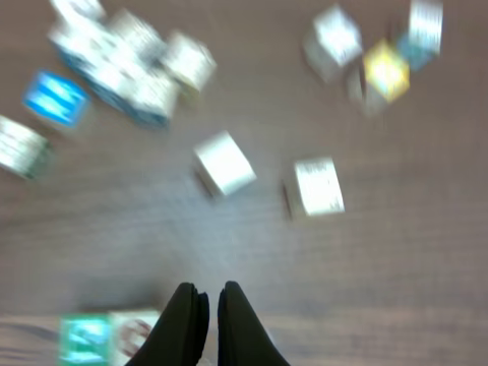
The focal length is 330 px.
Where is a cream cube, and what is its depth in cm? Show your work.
Pixel: (313, 191)
Endpoints: (286, 192), (338, 183)
Span in pixels = sqrt((338 - 286)^2 + (192 - 183)^2) = 53 px
Real span: about 4.2 cm
Depth = focal length * real span / span in pixels = 330 * 4.2 / 53 = 26.2 cm
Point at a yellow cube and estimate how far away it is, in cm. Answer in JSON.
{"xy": [385, 65], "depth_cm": 29.2}
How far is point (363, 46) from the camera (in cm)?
32.2
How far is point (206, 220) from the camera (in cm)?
26.1
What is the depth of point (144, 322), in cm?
21.3
